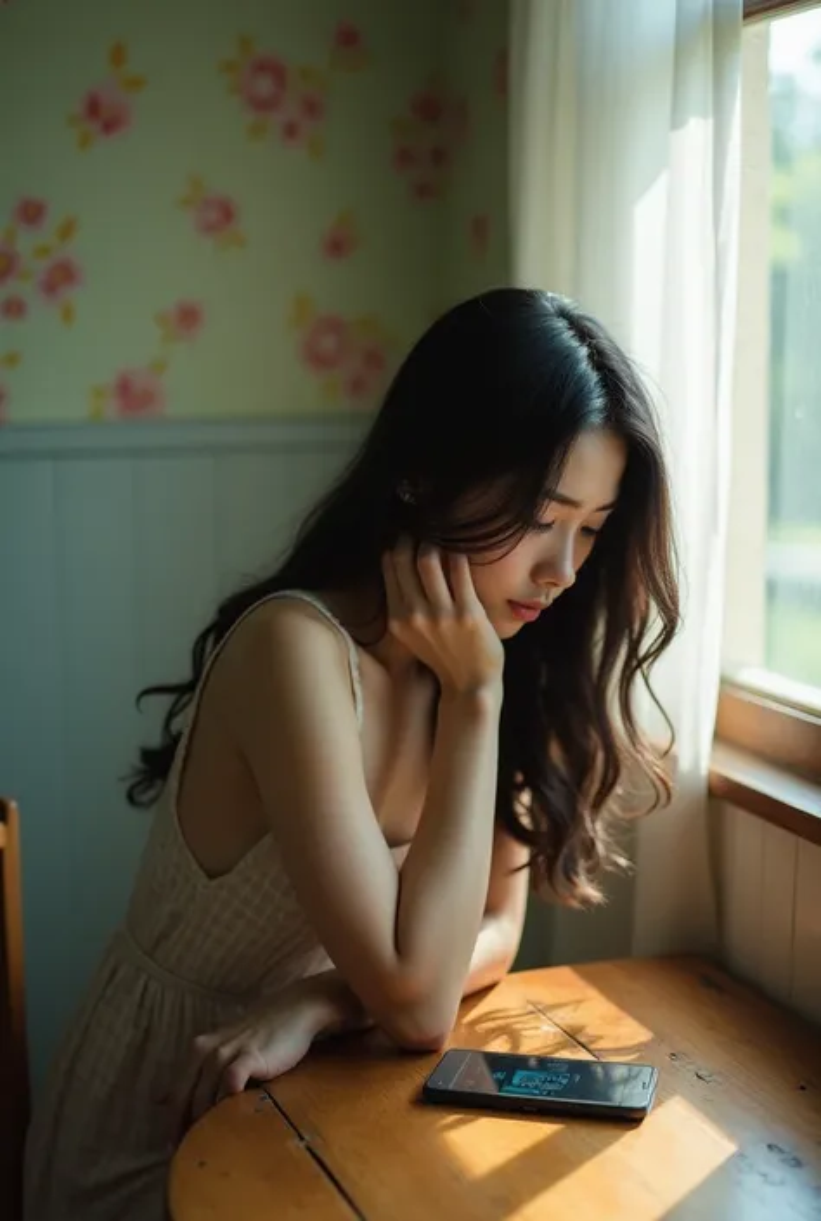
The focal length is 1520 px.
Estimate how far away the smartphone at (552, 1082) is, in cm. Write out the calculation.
Opposite edges: (428, 1076), (654, 1095)
Physical size across the line of sight ≈ 20.1 cm
Size in pixels = √((654 − 428)² + (1095 − 1076)²) = 227 px
Distance from the camera = focal length × physical size ÷ size in pixels = 1520 × 20.1 ÷ 227 = 134.6 cm
